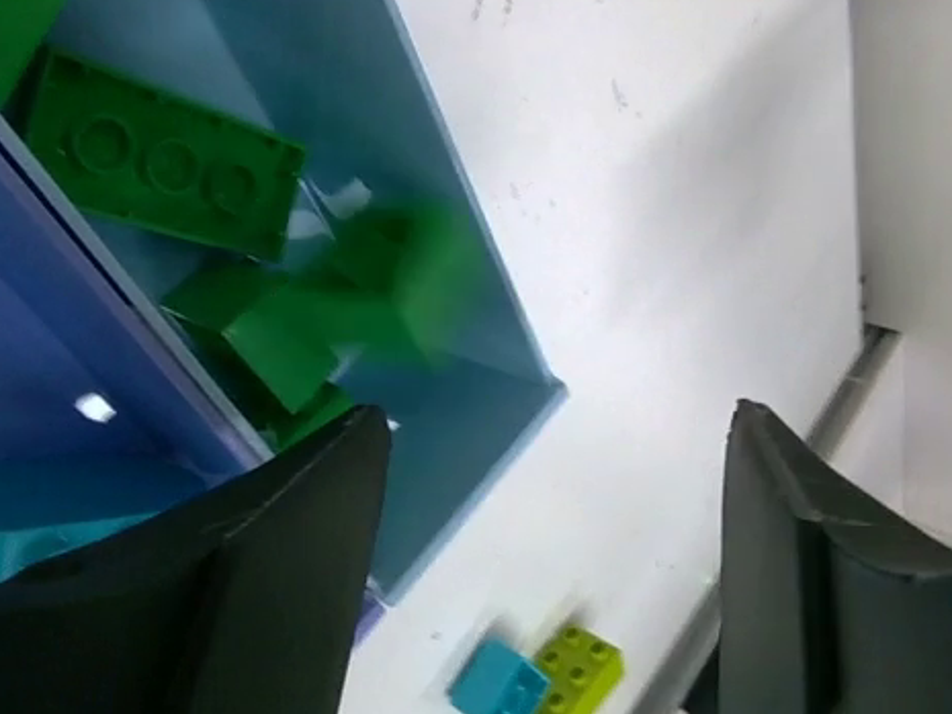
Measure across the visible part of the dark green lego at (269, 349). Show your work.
True span ≈ 4.4 cm
Edge pixels: (206, 268), (310, 401)
Span in the image = sqrt((310 - 206)^2 + (401 - 268)^2) = 169 px
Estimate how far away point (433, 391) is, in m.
0.233
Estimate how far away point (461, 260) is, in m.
0.199
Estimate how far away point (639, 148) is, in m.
0.354
